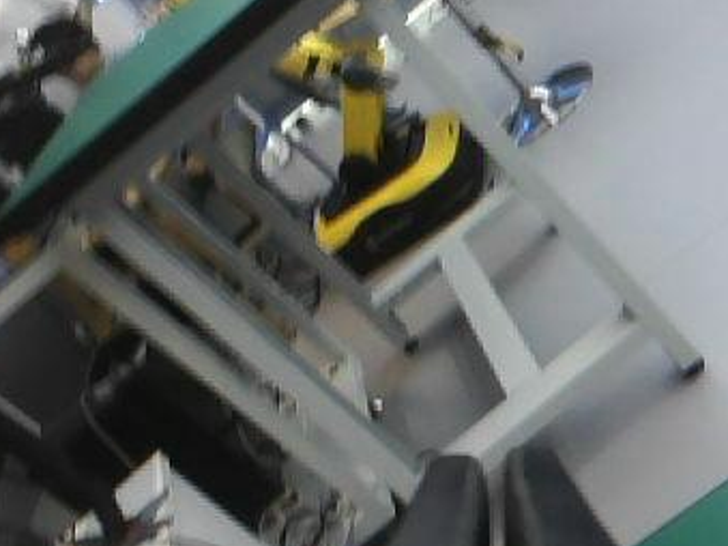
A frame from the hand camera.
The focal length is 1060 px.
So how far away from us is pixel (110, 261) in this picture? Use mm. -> 1996 mm.
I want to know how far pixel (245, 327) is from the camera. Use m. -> 1.756 m.
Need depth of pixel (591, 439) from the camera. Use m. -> 1.610 m.
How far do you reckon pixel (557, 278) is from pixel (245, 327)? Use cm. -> 98.0 cm.
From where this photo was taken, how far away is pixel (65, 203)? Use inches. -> 68.2 in.
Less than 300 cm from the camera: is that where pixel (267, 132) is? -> No.
